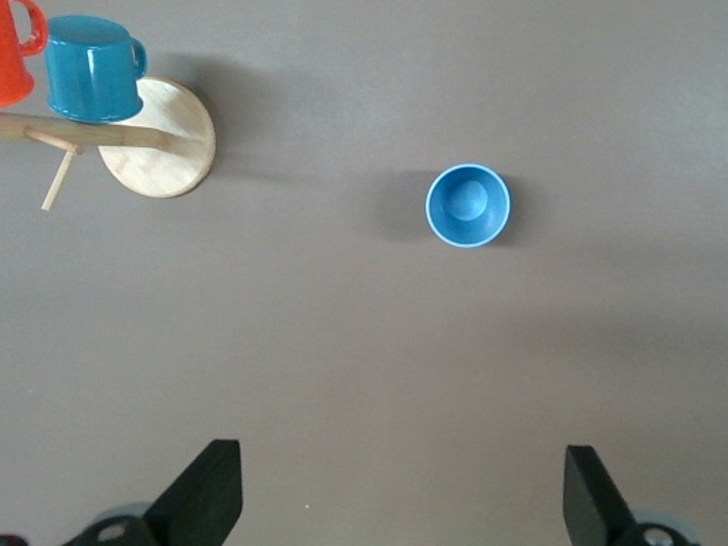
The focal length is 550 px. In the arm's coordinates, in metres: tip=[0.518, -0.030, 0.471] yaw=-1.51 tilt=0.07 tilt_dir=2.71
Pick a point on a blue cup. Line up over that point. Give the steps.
Blue cup: pixel (95, 63)
Spot straight below the gripper: (442, 263)
Gap right in the image ≈ -0.272 m
Gap up in the image ≈ 0.189 m
Image right, in the arm's axes = (cos(yaw), sin(yaw)) = (cos(-1.51), sin(-1.51)) = (0.061, -0.998)
Image up, in the arm's axes = (-sin(yaw), cos(yaw)) = (0.998, 0.061)
Move = gap right · image right + gap up · image up = -0.272 · (0.061, -0.998) + 0.189 · (0.998, 0.061) = (0.172, 0.283) m
New position = tip + move = (0.518, -0.030) + (0.172, 0.283) = (0.690, 0.253) m
Distance to move = √(0.172² + 0.283²) = 0.331 m
Already lined up (within 0.02 m)? 0.331 ≥ 0.02, so no
